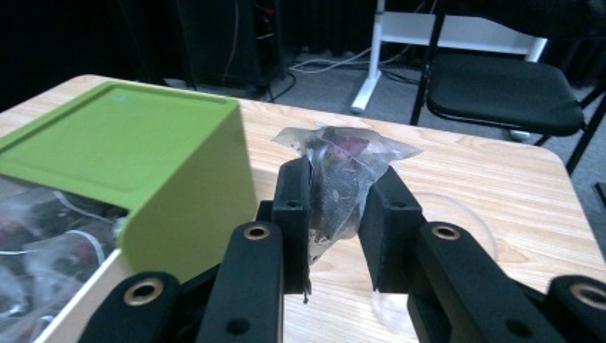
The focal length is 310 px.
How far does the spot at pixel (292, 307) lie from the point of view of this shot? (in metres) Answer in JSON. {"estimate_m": 0.247}
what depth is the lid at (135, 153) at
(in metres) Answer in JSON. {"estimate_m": 0.201}
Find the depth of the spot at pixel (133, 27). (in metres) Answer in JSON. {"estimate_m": 1.300}
